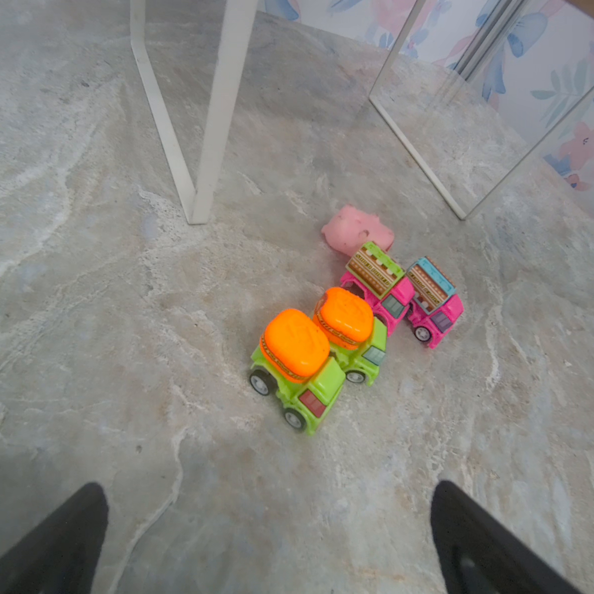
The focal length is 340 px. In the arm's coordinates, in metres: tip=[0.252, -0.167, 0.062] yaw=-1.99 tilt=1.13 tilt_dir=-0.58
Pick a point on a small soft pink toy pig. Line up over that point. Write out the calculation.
Small soft pink toy pig: at (355, 227)
Going straight down, the gripper lands at: (223, 522)
Gap right in the image ~ 0.073 m
Gap up in the image ~ 0.161 m
Image right, in the arm's axes = (cos(yaw), sin(yaw)) = (cos(-1.99), sin(-1.99)) = (-0.407, -0.913)
Image up, in the arm's axes = (-sin(yaw), cos(yaw)) = (0.913, -0.407)
Move = gap right * image right + gap up * image up = 0.073 * (-0.407, -0.913) + 0.161 * (0.913, -0.407) = (0.117, -0.132) m
Goal = tip + move = (0.252, -0.167) + (0.117, -0.132) = (0.369, -0.299) m
Length of the move = sqrt(0.117**2 + (-0.132)**2) = 0.176 m
Already lined up (within 0.02 m)? 0.176 >= 0.02, so no
